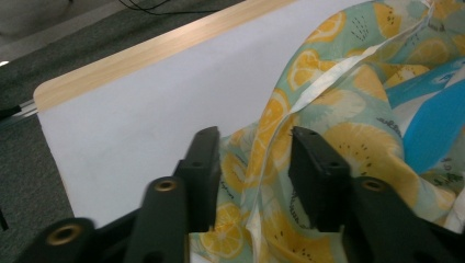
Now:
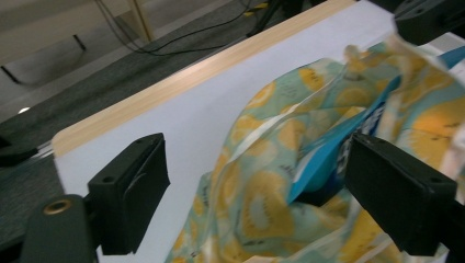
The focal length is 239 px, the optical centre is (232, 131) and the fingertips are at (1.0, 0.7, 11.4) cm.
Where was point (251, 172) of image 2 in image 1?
[328, 125]
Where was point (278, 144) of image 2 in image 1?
[358, 92]
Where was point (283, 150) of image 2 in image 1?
[372, 100]
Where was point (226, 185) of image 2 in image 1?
[278, 144]
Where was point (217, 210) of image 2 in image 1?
[263, 177]
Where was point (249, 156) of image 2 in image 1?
[318, 105]
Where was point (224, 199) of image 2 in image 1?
[272, 163]
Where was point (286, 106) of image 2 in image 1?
[354, 50]
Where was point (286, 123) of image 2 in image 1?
[362, 69]
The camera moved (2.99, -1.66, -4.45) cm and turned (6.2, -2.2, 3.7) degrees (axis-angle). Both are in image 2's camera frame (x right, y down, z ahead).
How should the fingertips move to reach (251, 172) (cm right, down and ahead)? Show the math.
Same point in image 1: (328, 125)
Lens distortion: small
With the camera's turn undone = (328, 125) rotated by (-6.2, 2.2, -3.7) degrees = (339, 144)
Parallax in x = 339 - 251 = 88 px
Pixels from centre = 339 - 232 = 107 px
Depth = (focal length · move right - pixels from centre · move ahead) / parallax = (239 · 2.99 - 107 · (-4.45)) / 88 = (714.61 - (-476.15)) / 88 = 1190.76 / 88 = 13.5 cm
Right of the camera = (x - centre x) · depth / focal length = (251 - 232) · 13.5 / 239 = 1.1 cm
Down from the camera = (y - centre y) · depth / focal length = (172 - 131) · 13.5 / 239 = 2.3 cm
Offset = (right, down, depth) - fingertips = (1.1, 2.3, 13.5) - (1.0, 0.7, 11.4) = (0.1, 1.6, 2.1) cm
Between the fingers? no
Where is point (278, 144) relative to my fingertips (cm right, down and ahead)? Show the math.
Same point in image 1: (358, 92)
Lens distortion: small
With the camera's turn undone = (358, 92) rotated by (-6.2, 2.2, -3.7) degrees = (366, 109)
Parallax in x = 366 - 278 = 88 px
Pixels from centre = 366 - 232 = 134 px
Depth = (focal length · move right - pixels from centre · move ahead) / parallax = (239 · 2.99 - 134 · (-4.45)) / 88 = (714.61 - (-596.3)) / 88 = 1310.91 / 88 = 14.9 cm
Right of the camera = (x - centre x) · depth / focal length = (278 - 232) · 14.9 / 239 = 2.9 cm
Down from the camera = (y - centre y) · depth / focal length = (144 - 131) · 14.9 / 239 = 0.8 cm
Offset = (right, down, depth) - fingertips = (2.9, 0.8, 14.9) - (1.0, 0.7, 11.4) = (1.9, 0.1, 3.5) cm
Between the fingers? no
